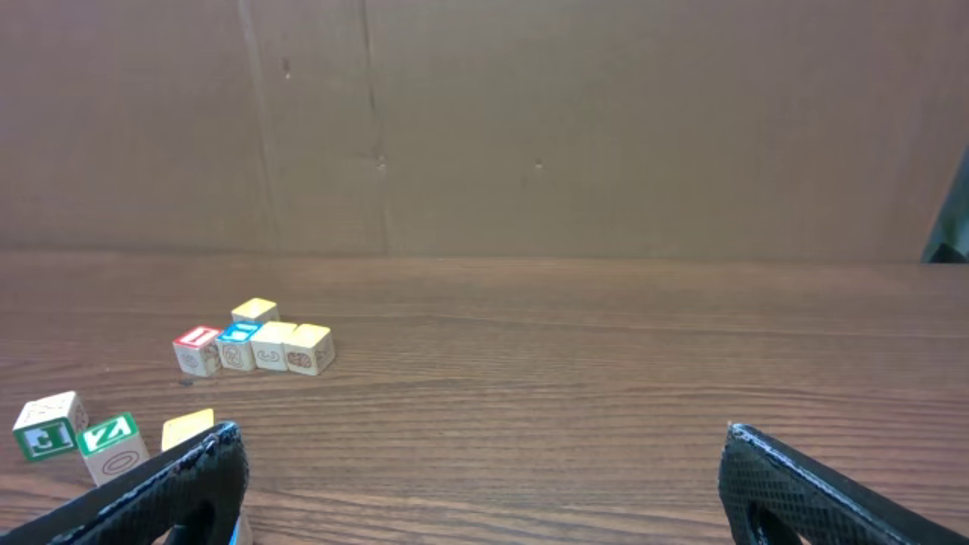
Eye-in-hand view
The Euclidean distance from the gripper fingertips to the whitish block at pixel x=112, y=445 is 32.9 centimeters.
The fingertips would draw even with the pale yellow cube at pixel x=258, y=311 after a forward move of 32.8 centimeters.
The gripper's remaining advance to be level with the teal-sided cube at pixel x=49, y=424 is 18.6 centimeters.
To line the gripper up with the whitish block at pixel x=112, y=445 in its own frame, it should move 23.6 centimeters left and 16.0 centimeters down.
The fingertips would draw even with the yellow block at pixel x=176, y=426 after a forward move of 17.8 centimeters.
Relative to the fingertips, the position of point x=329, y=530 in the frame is lower.
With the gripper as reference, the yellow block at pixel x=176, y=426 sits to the left.
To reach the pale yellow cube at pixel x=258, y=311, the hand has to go left.
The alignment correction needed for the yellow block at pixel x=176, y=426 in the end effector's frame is 20.3 centimeters left and 15.7 centimeters down.
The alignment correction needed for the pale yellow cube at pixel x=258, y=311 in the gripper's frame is 21.0 centimeters left and 15.4 centimeters down.
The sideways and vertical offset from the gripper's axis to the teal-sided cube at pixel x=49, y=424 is 29.7 centimeters left and 16.4 centimeters down.
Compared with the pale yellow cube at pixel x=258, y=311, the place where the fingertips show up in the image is lower.
